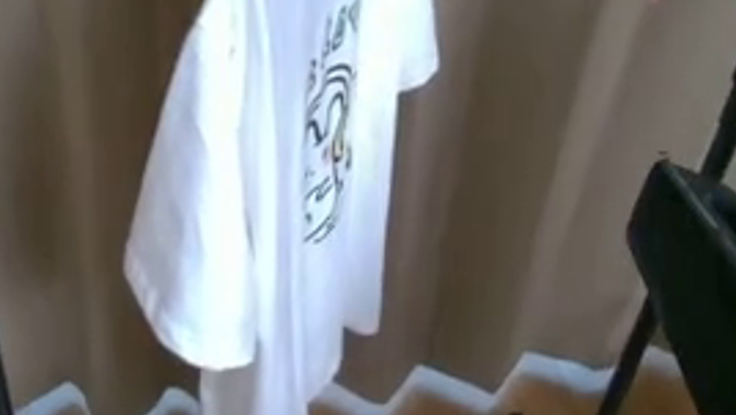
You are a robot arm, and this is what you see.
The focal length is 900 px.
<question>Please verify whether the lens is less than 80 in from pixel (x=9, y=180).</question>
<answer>Yep.</answer>
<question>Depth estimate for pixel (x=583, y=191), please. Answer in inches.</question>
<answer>About 53.8 in.</answer>
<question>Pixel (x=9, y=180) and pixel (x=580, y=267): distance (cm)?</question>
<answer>About 89.1 cm.</answer>
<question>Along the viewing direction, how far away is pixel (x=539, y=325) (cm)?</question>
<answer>About 156.3 cm.</answer>
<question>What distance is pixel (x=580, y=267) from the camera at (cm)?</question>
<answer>About 149.1 cm.</answer>
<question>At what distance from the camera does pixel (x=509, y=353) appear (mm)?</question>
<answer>About 1510 mm.</answer>
